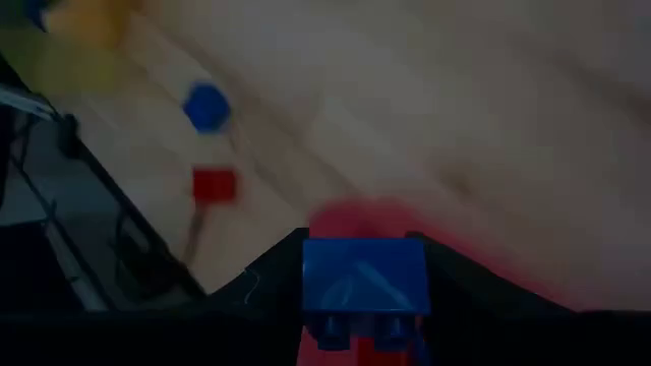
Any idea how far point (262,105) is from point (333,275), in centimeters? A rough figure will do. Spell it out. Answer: twenty-three centimetres
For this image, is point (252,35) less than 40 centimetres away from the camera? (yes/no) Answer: yes
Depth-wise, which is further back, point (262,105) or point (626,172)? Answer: point (262,105)
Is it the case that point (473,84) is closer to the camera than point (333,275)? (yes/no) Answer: no
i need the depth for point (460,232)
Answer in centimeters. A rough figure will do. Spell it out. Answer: twenty-one centimetres
